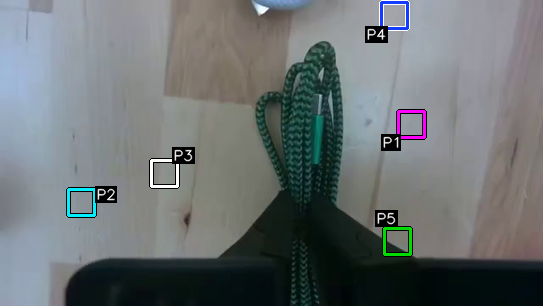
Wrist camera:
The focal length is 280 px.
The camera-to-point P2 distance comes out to 10.4 centimetres.
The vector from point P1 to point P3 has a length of 9.3 centimetres.
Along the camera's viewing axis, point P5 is 10.7 centimetres out.
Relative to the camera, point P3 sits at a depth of 10.2 centimetres.
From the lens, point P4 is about 9.5 centimetres away.
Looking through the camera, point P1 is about 10.0 centimetres away.
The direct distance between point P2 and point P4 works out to 13.3 centimetres.
